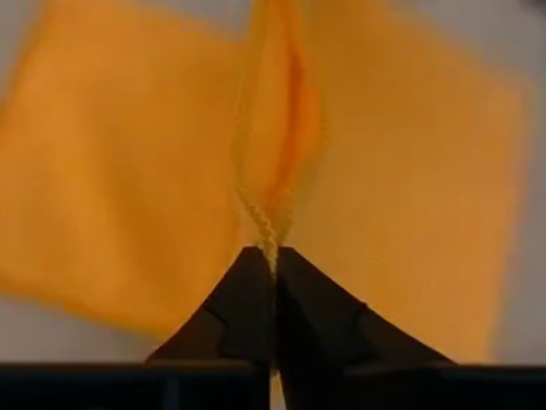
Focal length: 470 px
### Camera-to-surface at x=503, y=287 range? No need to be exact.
23 centimeters

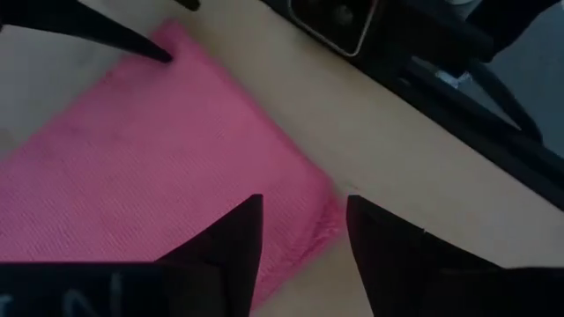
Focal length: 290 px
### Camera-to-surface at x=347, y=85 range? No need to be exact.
13 centimeters

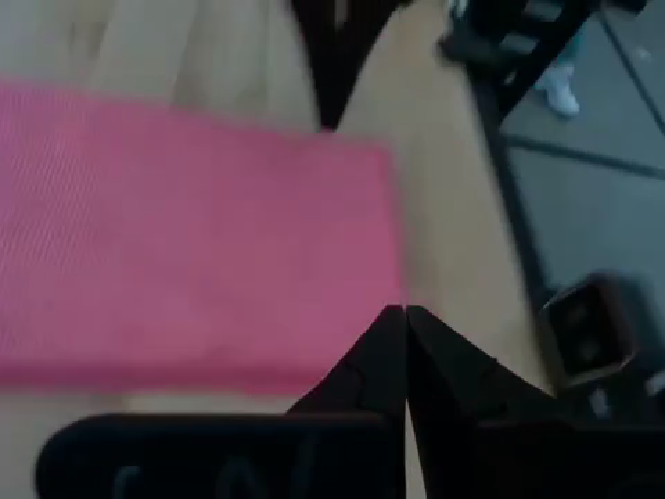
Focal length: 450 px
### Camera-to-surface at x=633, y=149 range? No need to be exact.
164 centimeters

